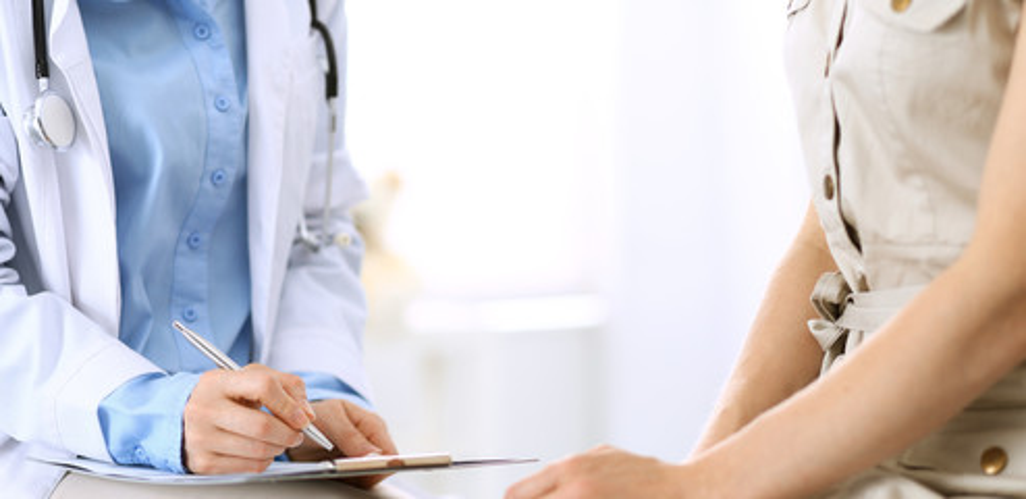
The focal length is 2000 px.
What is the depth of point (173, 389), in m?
1.280
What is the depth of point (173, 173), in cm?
140.0
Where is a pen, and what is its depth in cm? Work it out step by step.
Pixel: (235, 366)
Edges: (173, 323), (333, 448)
Apparent span = √((333 − 173)² + (448 − 323)²) = 203 px
Physical span ≈ 12.5 cm
Depth = focal length × physical span ÷ apparent span = 2000 × 12.5 ÷ 203 = 123.2 cm
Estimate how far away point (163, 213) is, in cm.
140.7
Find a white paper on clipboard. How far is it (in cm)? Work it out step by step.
Pixel: (275, 470)
Edges: (34, 458), (524, 462)
Apparent span = √((524 − 34)² + (462 − 458)²) = 490 px
Physical span ≈ 29.0 cm
Depth = focal length × physical span ÷ apparent span = 2000 × 29.0 ÷ 490 = 118.4 cm
